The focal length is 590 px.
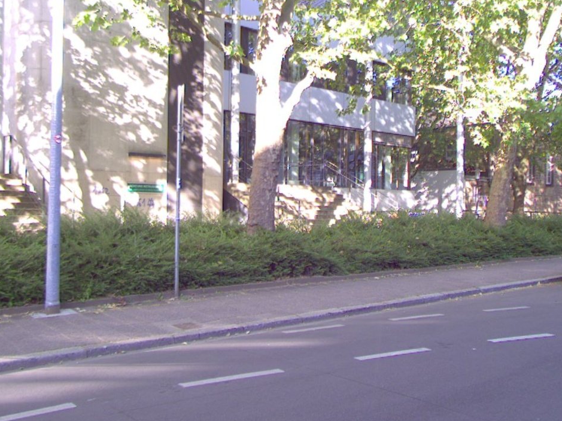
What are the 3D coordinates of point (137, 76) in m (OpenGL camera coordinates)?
(-4.33, 3.89, -17.66)

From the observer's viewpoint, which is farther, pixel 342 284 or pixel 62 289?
pixel 342 284

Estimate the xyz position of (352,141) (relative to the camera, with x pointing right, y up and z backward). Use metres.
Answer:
(4.45, 4.17, -37.28)

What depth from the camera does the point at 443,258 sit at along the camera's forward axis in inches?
565

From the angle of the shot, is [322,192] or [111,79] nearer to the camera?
[111,79]

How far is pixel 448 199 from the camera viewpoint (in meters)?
43.7

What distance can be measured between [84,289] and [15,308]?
1057mm

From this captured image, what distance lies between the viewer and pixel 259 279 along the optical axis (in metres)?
10.6

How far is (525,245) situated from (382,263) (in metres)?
6.20

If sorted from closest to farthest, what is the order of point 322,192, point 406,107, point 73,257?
point 73,257
point 322,192
point 406,107

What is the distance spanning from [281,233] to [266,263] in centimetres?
94

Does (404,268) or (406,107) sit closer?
(404,268)

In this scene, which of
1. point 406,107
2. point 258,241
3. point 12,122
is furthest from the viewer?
point 406,107

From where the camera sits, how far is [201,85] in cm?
1925

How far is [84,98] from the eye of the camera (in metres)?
16.6

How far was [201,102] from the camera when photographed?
19245 mm

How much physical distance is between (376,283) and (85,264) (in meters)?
5.43

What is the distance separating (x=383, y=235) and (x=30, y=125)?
32.9 feet

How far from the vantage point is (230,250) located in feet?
35.0

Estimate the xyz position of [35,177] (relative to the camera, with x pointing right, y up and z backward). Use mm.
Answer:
(-6855, 889, -16290)

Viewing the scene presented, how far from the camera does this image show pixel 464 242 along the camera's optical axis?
50.5 ft

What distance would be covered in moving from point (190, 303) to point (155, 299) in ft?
1.89

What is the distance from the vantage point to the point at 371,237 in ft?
44.2
